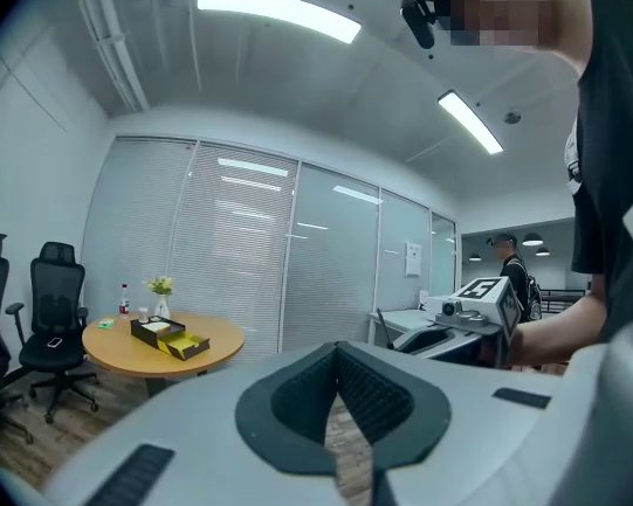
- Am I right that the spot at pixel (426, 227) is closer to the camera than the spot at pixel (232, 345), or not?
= No.
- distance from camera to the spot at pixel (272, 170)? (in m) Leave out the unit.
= 1.72
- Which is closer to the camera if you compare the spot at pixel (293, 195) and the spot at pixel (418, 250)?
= spot at pixel (293, 195)
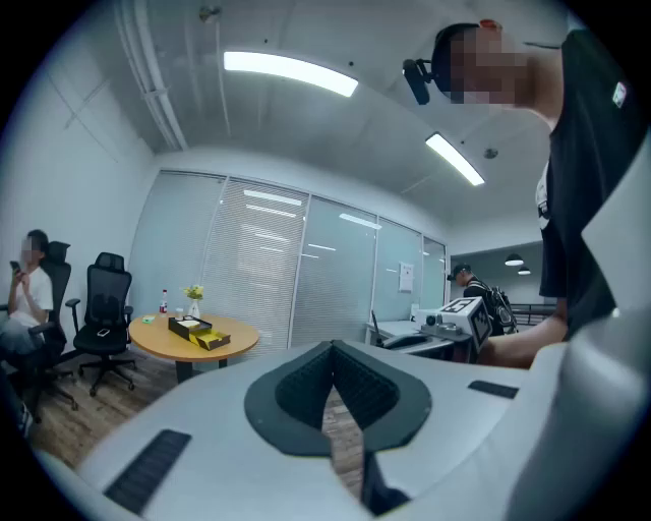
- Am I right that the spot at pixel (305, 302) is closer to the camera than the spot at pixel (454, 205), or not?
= Yes.
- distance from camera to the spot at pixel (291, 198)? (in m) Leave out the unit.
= 1.86
